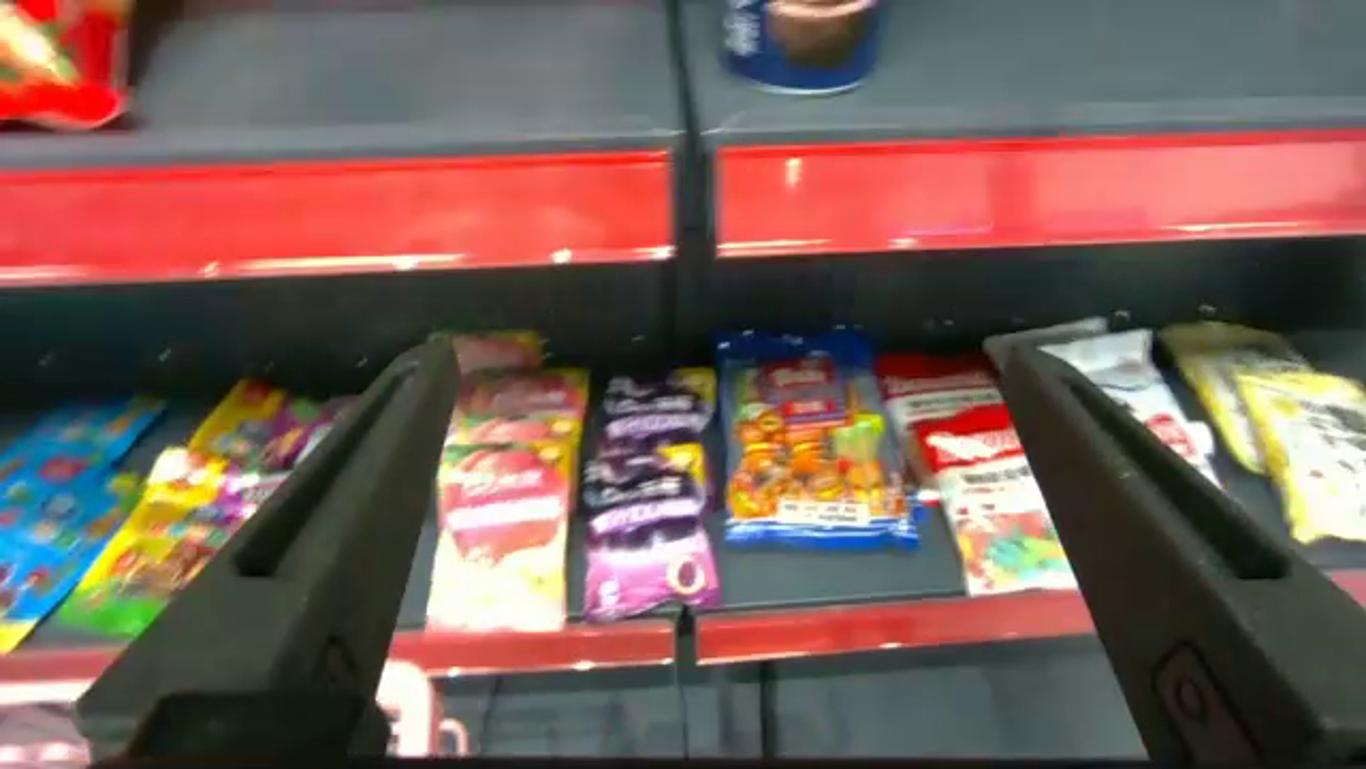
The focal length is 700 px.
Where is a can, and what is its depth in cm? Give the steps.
Location: (799, 41)
Edges: (724, 46), (874, 46)
Span in pixels = 874 - 724 = 150 px
Real span ≈ 6.0 cm
Depth = focal length * real span / span in pixels = 700 * 6.0 / 150 = 28.0 cm
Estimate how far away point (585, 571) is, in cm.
57.9
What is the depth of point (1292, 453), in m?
0.645
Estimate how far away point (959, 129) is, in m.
0.254
